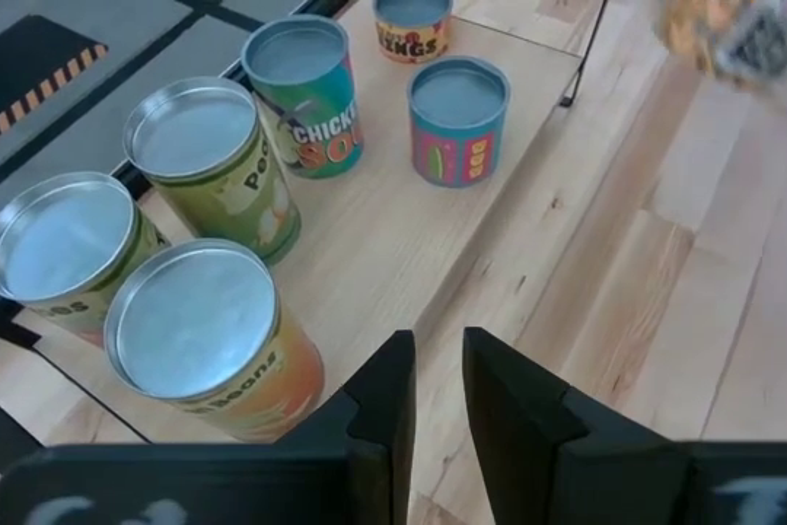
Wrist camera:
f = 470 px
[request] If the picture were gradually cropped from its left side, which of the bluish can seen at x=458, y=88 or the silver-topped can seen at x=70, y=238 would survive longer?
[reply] the bluish can
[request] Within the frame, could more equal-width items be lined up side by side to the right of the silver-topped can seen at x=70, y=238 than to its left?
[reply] yes
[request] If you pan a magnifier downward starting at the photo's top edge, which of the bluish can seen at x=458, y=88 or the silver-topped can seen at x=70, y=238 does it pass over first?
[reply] the bluish can
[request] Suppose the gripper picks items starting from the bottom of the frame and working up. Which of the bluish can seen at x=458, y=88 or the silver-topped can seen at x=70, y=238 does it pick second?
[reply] the bluish can
